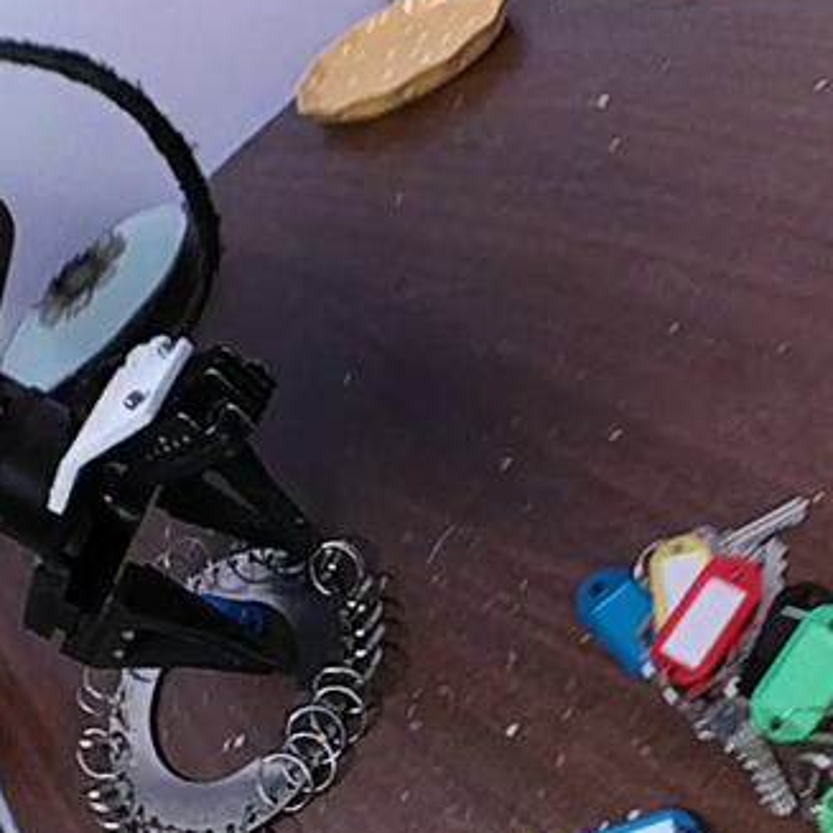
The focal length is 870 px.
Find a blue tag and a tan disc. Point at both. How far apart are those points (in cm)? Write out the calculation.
Blue tag: at (615, 607), depth ≈ 29.6 cm
Tan disc: at (434, 29), depth ≈ 67.1 cm
Gap in the image plane ≈ 42.9 cm
Depth gap = 67.1 - 29.6 = 37.5 cm
Distance = √(gap in the image plane² + depth gap²) = √(42.9² + 37.5²) = 57.0 cm
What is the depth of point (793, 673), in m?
0.25
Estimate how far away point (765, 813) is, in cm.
23.6
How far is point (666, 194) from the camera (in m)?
0.42
